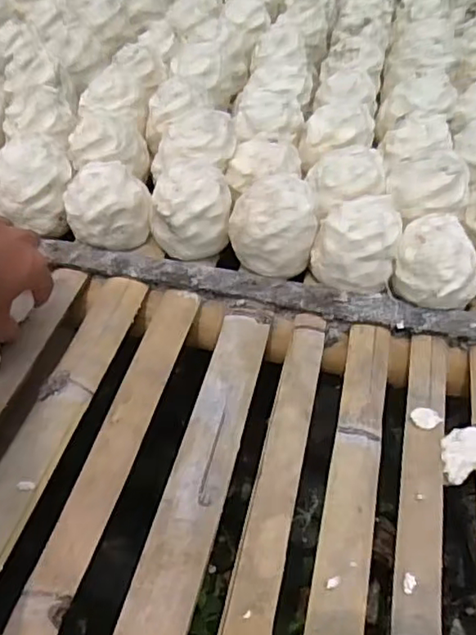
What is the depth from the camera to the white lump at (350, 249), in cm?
58.0
